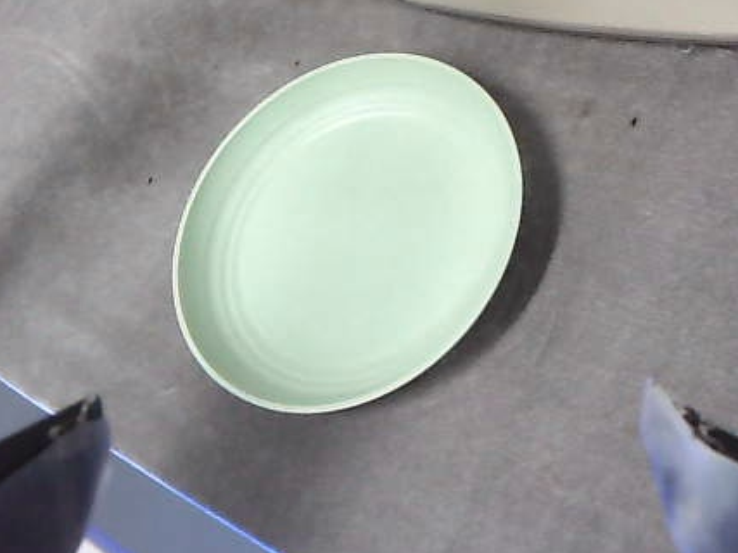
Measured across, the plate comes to 19.6 centimetres.
